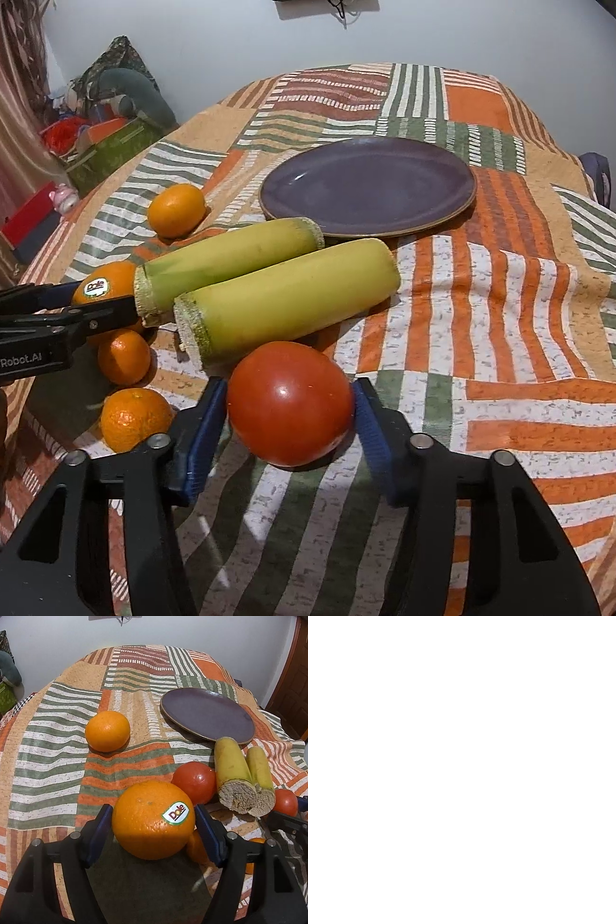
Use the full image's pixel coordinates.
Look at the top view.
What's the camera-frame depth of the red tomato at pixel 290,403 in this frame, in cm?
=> 9.1 cm
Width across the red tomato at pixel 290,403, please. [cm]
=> 4.5 cm
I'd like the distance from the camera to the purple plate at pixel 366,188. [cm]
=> 24.5 cm
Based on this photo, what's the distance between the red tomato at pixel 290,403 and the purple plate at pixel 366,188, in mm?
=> 223 mm
